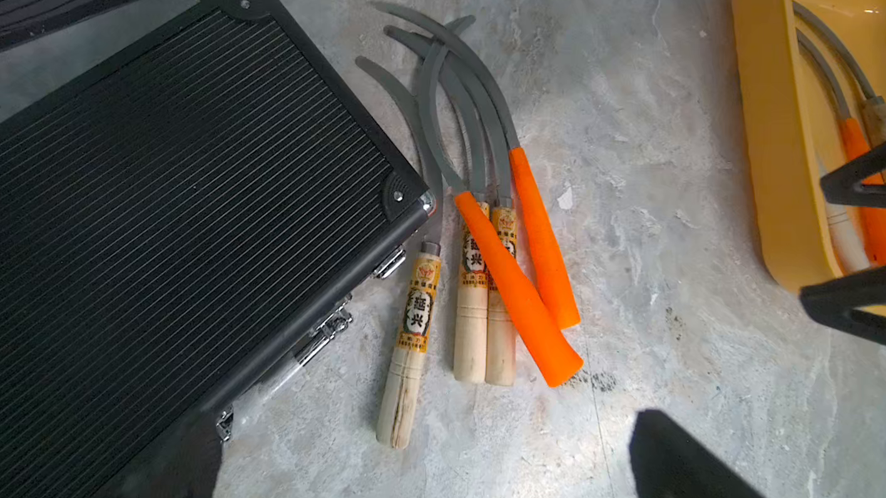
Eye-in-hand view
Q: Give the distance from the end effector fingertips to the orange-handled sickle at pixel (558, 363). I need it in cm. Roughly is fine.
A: 23 cm
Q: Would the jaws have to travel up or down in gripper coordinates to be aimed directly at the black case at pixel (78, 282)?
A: Down
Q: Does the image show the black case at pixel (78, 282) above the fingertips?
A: Yes
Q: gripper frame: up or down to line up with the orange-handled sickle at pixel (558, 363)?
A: Down
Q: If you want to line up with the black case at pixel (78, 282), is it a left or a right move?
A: Left
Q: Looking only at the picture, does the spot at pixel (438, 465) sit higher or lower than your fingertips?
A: Lower
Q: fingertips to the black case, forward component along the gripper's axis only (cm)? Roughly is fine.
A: 13 cm
